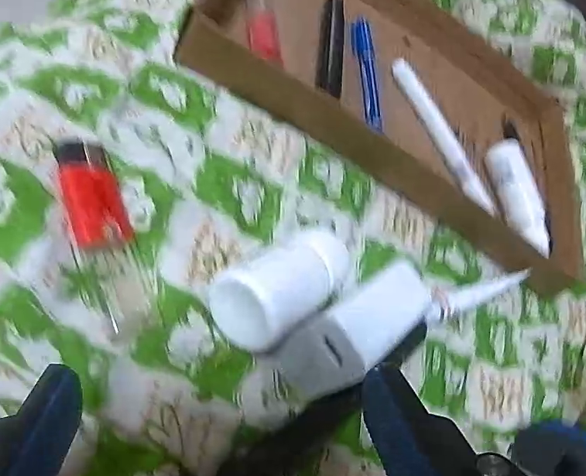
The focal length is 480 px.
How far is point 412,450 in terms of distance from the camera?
0.266 ft

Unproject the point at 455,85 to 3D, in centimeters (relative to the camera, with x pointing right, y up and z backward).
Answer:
(14.0, 12.7, -37.4)

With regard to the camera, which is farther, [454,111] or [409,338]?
[454,111]

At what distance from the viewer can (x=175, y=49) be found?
23.3 cm

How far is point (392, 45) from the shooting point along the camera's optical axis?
35.3 centimetres

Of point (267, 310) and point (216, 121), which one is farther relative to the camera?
point (216, 121)

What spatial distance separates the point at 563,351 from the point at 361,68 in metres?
0.241

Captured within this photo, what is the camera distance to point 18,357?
0.129 meters

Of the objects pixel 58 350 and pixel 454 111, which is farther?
pixel 454 111

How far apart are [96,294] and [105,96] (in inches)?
3.66

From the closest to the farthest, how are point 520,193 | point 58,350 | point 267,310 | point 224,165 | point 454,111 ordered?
point 58,350 → point 267,310 → point 224,165 → point 520,193 → point 454,111

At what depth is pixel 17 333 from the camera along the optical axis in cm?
12.9

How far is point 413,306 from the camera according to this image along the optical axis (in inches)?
7.54

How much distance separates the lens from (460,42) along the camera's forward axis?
0.382m

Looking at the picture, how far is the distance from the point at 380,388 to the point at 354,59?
0.874 ft

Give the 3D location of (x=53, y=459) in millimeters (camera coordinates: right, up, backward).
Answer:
(-45, -44, -77)

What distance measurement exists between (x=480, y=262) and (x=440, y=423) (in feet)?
0.723

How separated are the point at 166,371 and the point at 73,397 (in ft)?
0.212

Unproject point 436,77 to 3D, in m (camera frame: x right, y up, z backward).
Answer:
(0.121, 0.130, -0.364)

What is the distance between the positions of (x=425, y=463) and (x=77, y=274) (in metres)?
0.129

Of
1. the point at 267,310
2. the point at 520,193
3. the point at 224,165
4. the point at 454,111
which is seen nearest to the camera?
the point at 267,310

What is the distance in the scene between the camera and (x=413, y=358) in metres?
0.225

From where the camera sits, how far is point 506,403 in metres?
0.247
